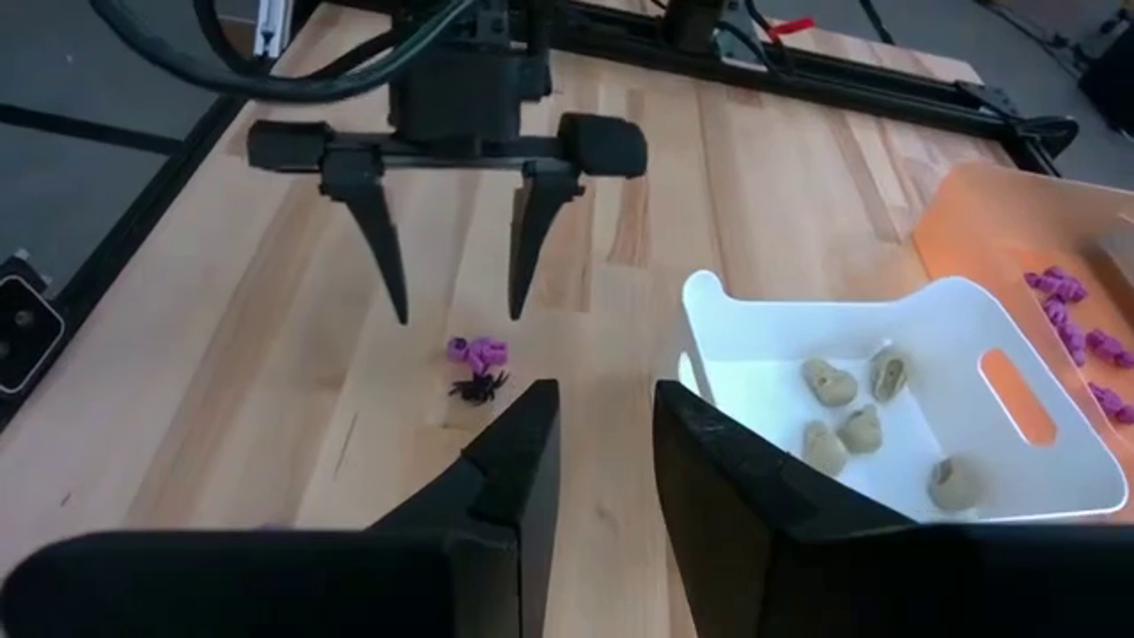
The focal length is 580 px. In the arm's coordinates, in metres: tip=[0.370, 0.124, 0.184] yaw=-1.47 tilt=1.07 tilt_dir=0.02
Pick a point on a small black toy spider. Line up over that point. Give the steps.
Small black toy spider: at (479, 389)
Going straight down, the gripper lands: below the image
Gap right in the image ≈ -0.034 m
Gap up in the image ≈ 0.121 m
Image right, in the arm's axes = (cos(yaw), sin(yaw)) = (cos(-1.47), sin(-1.47)) = (0.101, -0.995)
Image up, in the arm's axes = (-sin(yaw), cos(yaw)) = (0.995, 0.101)
Move = gap right × image right + gap up × image up = -0.034 × (0.101, -0.995) + 0.121 × (0.995, 0.101) = (0.117, 0.046) m
Target = tip + move = (0.370, 0.124) + (0.117, 0.046) = (0.487, 0.170) m
Length of the move = √(0.117² + 0.046²) = 0.126 m
Lined up already (within 0.02 m)? 0.126 ≥ 0.02, so no
